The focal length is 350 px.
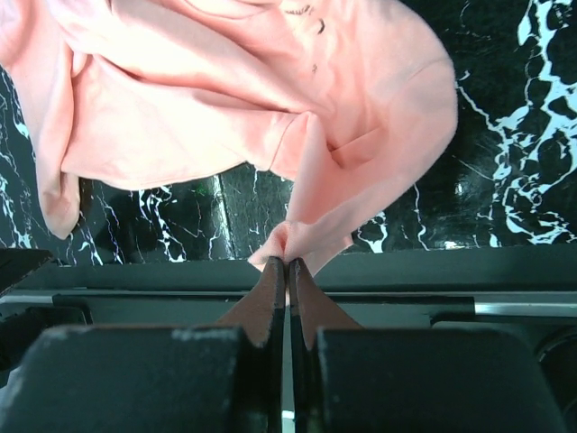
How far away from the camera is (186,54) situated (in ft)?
0.824

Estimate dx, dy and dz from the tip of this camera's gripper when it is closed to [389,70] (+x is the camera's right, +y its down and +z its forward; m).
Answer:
(0.066, -0.118, 0.083)

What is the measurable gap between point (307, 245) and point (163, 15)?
0.213 m

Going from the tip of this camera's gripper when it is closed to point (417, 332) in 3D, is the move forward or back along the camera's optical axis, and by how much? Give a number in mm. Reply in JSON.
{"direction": "back", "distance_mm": 115}

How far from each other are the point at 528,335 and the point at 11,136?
1.912 feet

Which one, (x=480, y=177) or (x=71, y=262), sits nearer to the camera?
(x=480, y=177)

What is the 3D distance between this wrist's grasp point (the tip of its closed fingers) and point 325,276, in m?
0.171

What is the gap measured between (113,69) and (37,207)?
0.900 feet

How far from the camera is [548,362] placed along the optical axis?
234 millimetres

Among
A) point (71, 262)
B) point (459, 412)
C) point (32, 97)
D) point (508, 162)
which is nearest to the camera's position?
point (459, 412)

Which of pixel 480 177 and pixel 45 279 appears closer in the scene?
pixel 480 177

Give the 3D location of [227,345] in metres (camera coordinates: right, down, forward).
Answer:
(-0.006, 0.012, 0.034)

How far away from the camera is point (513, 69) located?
226 mm

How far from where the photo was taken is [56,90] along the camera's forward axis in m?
0.359

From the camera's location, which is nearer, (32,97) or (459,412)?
(459,412)

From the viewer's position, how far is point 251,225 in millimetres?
329

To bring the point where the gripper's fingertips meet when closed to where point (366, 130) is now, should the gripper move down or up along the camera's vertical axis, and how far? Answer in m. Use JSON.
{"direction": "up", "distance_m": 0.085}

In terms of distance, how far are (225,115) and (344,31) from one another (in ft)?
0.341

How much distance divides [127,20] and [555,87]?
0.289 m

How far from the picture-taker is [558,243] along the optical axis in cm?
23.7

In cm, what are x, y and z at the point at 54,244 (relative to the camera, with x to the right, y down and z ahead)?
(-30.7, 3.0, 45.1)

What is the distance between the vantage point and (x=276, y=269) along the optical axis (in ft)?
0.416

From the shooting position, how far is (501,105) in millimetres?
233

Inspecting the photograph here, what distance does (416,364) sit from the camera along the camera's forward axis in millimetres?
32

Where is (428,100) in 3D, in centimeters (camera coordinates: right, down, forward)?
(8.4, -7.3, 21.5)

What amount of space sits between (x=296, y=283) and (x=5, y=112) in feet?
1.639

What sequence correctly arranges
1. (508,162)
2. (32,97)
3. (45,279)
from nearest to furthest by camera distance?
1. (508,162)
2. (32,97)
3. (45,279)
